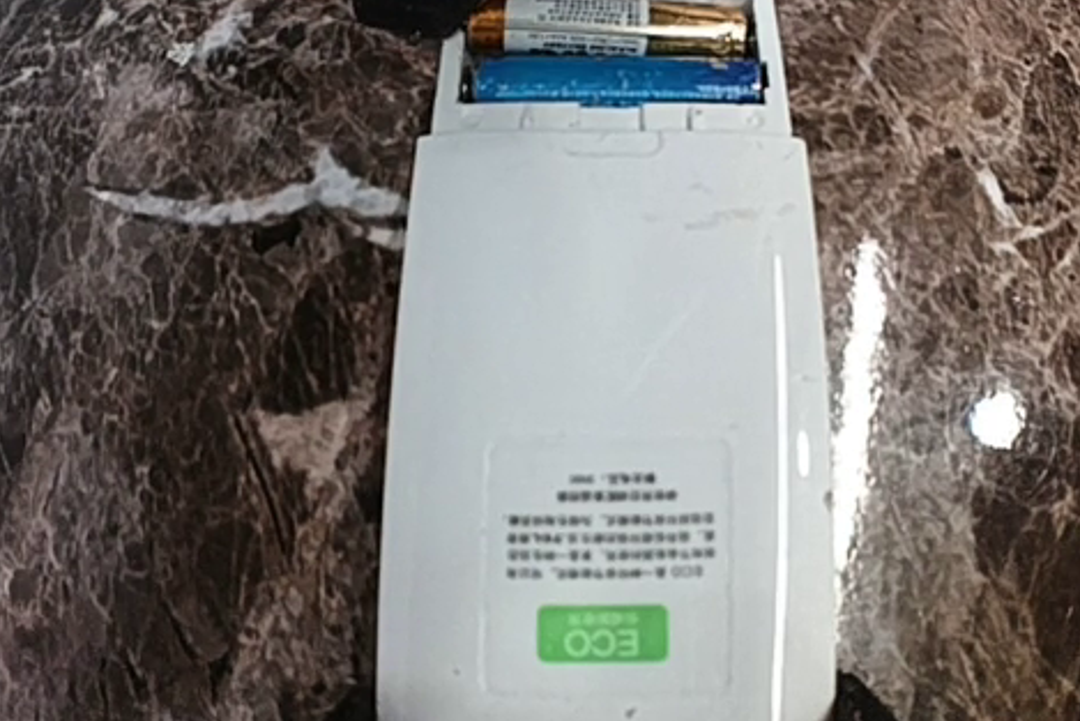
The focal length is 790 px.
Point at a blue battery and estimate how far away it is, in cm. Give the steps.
Pixel: (592, 81)
Endpoints: (473, 80), (761, 80)
Span in the image = 761 - 473 = 288 px
Physical span ≈ 4.2 cm
Distance = focal length · physical span / span in the image = 790 · 4.2 / 288 = 11.5 cm
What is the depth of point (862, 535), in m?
0.105
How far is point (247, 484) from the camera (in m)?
0.106
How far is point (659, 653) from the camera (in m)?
0.083
